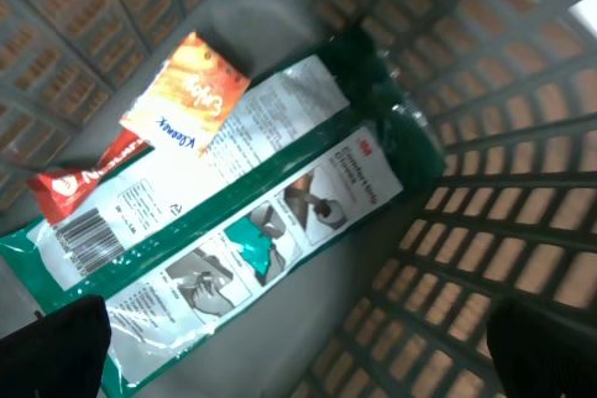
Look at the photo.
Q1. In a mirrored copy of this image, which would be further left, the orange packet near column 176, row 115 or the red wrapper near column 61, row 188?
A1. the orange packet

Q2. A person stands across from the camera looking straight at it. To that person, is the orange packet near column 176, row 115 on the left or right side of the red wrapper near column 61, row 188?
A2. left

